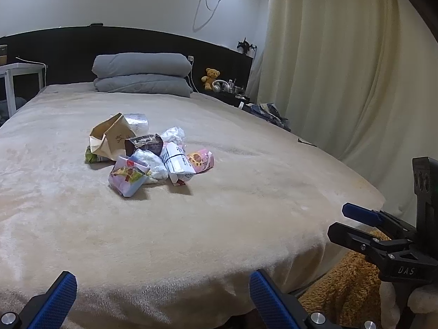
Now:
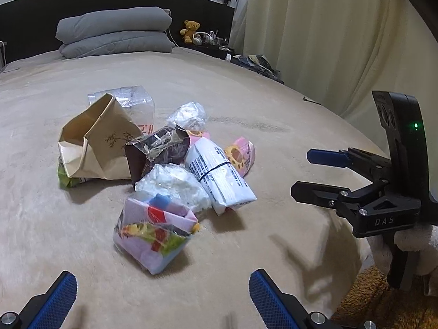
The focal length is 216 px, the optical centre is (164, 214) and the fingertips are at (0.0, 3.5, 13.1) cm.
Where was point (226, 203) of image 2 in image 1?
[174, 172]
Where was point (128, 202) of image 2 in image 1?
[118, 158]
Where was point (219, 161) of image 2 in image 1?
[176, 153]
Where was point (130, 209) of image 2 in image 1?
[119, 161]
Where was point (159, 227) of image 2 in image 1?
[130, 168]
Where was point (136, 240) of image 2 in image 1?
[119, 176]
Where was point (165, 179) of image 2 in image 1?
[140, 154]
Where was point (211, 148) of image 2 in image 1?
[174, 147]
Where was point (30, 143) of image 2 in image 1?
[70, 139]
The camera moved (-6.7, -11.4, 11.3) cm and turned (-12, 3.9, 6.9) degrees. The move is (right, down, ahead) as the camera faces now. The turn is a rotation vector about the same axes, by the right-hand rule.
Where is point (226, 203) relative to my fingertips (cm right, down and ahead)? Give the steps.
Match in image 1: (174, 172)
Lens distortion: small
With the camera's turn undone = (174, 172) rotated by (12, -3.9, -6.9) degrees = (151, 122)
Parallax in y = 122 − 203 = -81 px
Pixels from centre = 122 − 214 = -92 px
Depth = (focal length × move down − pixels from centre × move ahead) ÷ parallax = (216 × (-11.4) − (-92) × 11.3) ÷ (-81) = (-2462.4 − (-1039.6)) ÷ (-81) = -1422.8 ÷ (-81) = 17.6 cm
Right of the camera ≈ 5.2 cm
Down from the camera ≈ -0.9 cm
Offset = (right, down, depth) − fingertips = (5.2, -0.9, 17.6) − (0.0, 3.5, 13.1) = (5.2, -4.4, 4.5) cm
Between the fingers? no
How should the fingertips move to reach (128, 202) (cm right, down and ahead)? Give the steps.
Match in image 1: (118, 158)
Lens distortion: small
With the camera's turn undone = (118, 158) rotated by (12, -3.9, -6.9) degrees = (88, 112)
Parallax in y = 112 − 202 = -90 px
Pixels from centre = 112 − 214 = -102 px
Depth = (focal length × move down − pixels from centre × move ahead) ÷ parallax = (216 × (-11.4) − (-102) × 11.3) ÷ (-90) = (-2462.4 − (-1152.6)) ÷ (-90) = -1309.8 ÷ (-90) = 14.6 cm
Right of the camera = (x − centre x) × depth ÷ focal length = (128 − 164) × 14.6 ÷ 216 = -2.4 cm
Down from the camera = (y − centre y) × depth ÷ focal length = (202 − 214) × 14.6 ÷ 216 = -0.8 cm
Offset = (right, down, depth) − fingertips = (-2.4, -0.8, 14.6) − (0.0, 3.5, 13.1) = (-2.4, -4.3, 1.5) cm
Between the fingers? no
